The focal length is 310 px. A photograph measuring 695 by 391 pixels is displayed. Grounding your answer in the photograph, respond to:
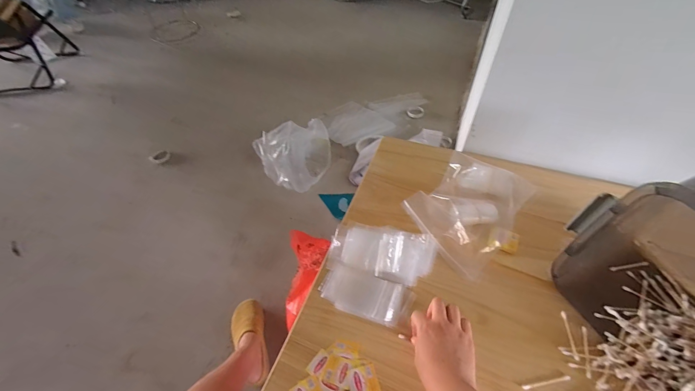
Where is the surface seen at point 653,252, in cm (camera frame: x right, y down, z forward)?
(54.6, 10.1, 56.1)

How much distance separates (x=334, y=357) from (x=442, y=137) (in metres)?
1.213

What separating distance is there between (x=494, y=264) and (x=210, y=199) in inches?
45.60

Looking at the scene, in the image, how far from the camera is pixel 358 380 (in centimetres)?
47.1

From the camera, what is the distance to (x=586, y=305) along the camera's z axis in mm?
508

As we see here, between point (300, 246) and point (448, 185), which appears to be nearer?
point (448, 185)

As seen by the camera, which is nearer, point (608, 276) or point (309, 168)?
point (608, 276)

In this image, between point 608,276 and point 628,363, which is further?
point 608,276

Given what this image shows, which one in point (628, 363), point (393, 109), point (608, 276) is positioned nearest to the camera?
point (628, 363)

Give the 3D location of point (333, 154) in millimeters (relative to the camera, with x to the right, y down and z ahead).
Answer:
(-67, -190, 1469)

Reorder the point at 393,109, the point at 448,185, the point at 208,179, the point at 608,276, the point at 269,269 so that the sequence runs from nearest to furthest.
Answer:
the point at 608,276 → the point at 448,185 → the point at 269,269 → the point at 208,179 → the point at 393,109

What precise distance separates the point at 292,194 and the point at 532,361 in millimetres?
1014

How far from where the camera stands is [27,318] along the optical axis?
1.100m

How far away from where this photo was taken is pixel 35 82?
1799 mm

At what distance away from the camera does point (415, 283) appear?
1.801 feet

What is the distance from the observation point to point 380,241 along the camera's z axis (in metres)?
0.576

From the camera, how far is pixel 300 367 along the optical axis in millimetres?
492

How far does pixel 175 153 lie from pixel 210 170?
16.25 inches

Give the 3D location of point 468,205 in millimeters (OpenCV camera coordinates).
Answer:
(235, 19, 612)

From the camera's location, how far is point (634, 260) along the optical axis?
54.9cm

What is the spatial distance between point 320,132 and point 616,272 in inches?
44.14

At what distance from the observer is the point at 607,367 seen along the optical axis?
0.453m

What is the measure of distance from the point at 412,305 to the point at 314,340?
6.79 inches
